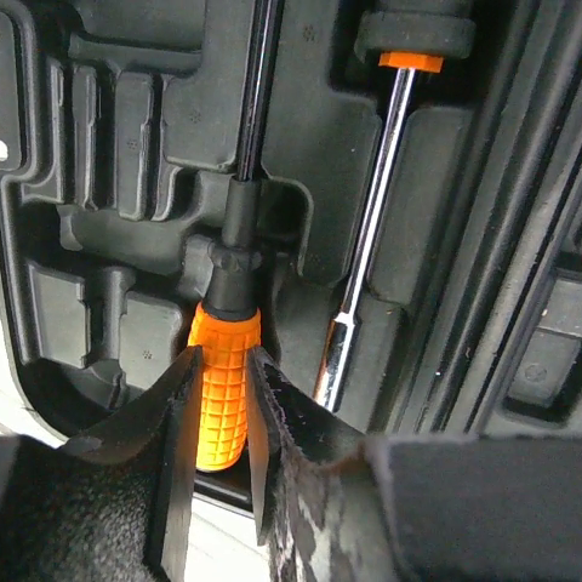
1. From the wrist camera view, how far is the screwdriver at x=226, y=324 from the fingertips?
The screwdriver at x=226, y=324 is 1.2 centimeters away.
